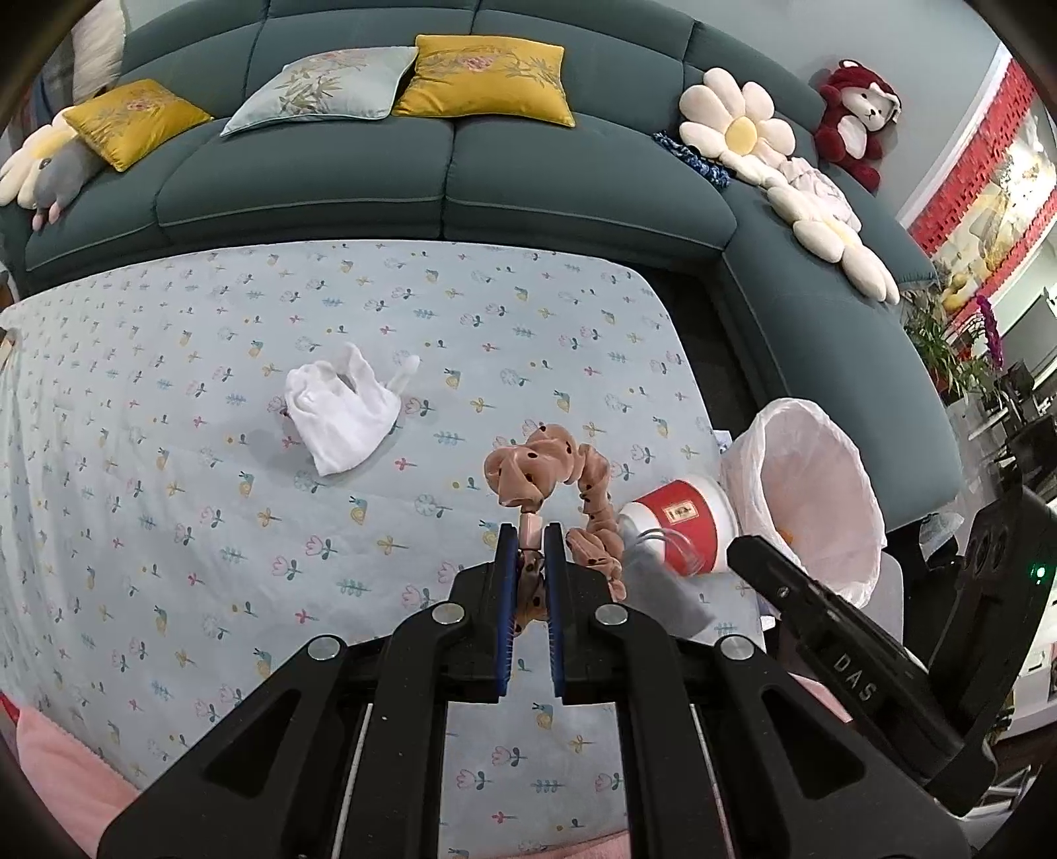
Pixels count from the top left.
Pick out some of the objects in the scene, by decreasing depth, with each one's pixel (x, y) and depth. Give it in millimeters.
white flower cushion: [738, 128], 983 mm
trash bin with white liner: [795, 480], 483 mm
red and white paper bucket: [696, 507], 292 mm
gray cloth: [672, 600], 288 mm
white cloth: [342, 414], 282 mm

